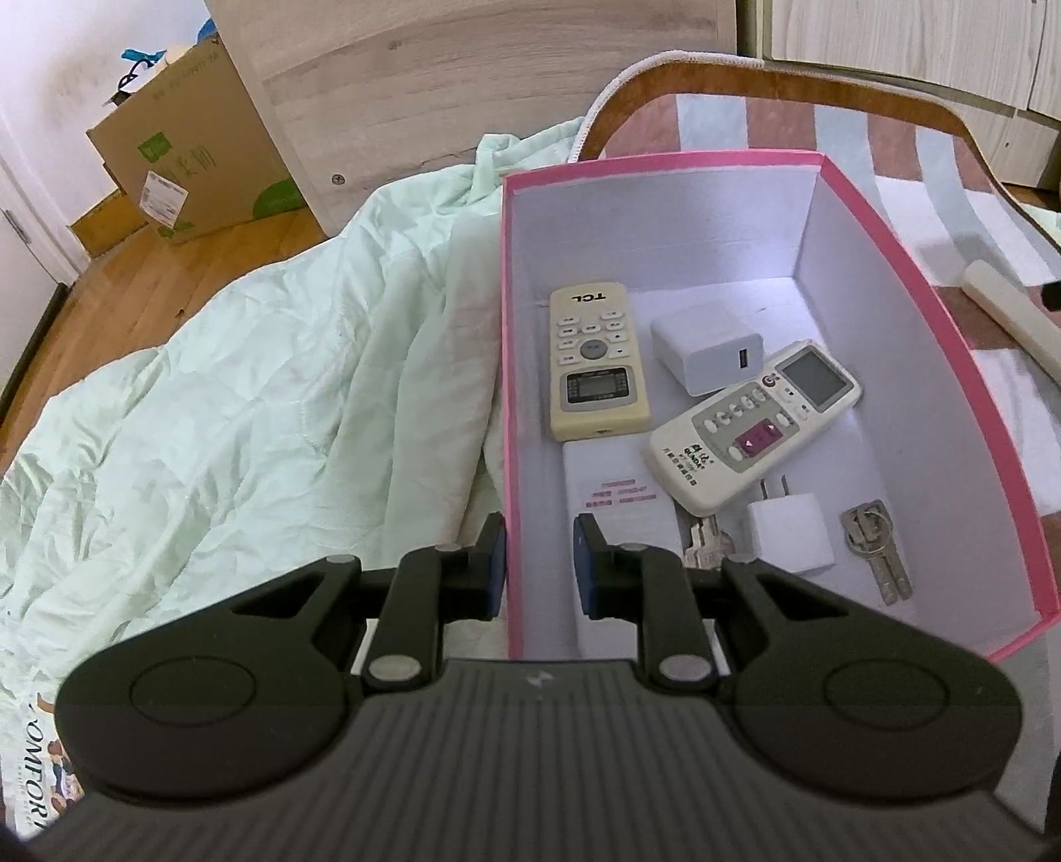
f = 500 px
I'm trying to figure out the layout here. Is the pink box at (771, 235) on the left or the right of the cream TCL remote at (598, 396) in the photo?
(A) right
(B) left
A
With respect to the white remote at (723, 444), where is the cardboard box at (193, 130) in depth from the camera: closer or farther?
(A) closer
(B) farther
B
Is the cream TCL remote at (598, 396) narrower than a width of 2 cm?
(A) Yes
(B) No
B
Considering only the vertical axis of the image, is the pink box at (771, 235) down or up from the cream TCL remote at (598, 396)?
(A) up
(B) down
A
